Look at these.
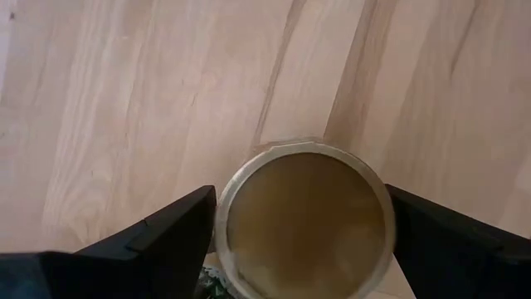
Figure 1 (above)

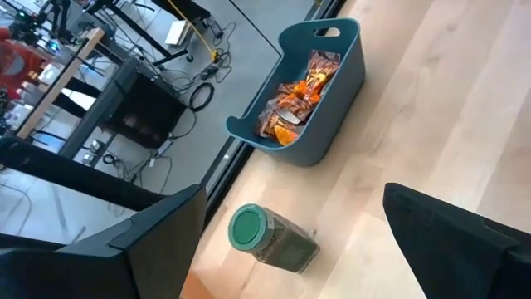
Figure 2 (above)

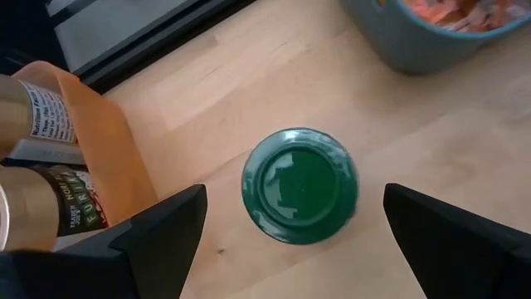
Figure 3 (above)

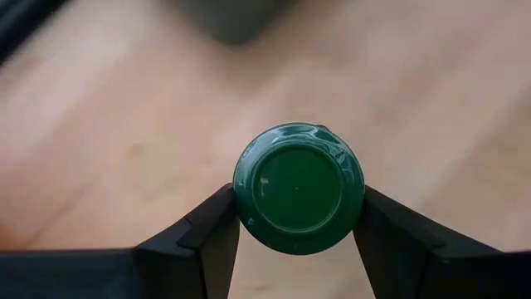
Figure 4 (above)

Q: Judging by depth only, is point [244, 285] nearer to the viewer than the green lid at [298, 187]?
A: nope
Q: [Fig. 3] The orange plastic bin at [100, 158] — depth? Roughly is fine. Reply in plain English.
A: The orange plastic bin at [100, 158] sits about 18 cm away.
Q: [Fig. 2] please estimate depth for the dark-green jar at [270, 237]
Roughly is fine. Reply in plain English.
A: The depth is 25 cm.
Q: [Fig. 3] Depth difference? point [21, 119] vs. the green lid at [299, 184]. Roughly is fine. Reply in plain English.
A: Depth difference is 5 cm.
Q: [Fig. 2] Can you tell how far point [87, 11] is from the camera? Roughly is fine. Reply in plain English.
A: About 247 cm.
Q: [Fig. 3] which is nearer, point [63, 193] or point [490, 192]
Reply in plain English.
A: The closer one is point [63, 193].
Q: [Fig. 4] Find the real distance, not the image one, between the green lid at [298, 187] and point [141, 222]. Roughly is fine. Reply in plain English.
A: ~15 cm
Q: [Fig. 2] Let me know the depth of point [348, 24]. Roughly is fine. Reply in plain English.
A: Point [348, 24] sits about 35 cm away.
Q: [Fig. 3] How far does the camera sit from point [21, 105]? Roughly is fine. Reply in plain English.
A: That's 15 cm.
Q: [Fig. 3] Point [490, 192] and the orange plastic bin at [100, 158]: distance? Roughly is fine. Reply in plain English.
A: approx 27 cm
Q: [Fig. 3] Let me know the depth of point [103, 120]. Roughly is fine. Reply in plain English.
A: Roughly 20 cm.
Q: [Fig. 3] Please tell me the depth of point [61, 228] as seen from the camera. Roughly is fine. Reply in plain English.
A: 14 cm or so.
